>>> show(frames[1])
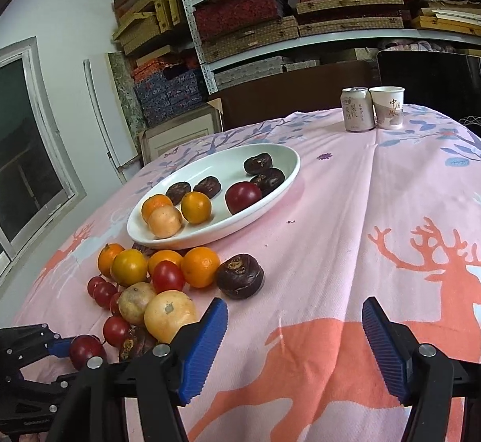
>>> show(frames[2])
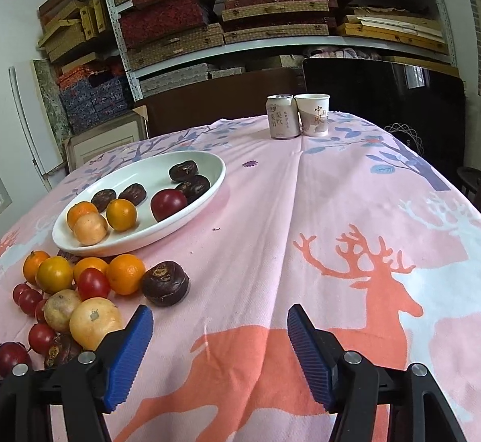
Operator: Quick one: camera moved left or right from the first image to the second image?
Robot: right
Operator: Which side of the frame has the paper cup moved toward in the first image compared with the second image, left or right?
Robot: right
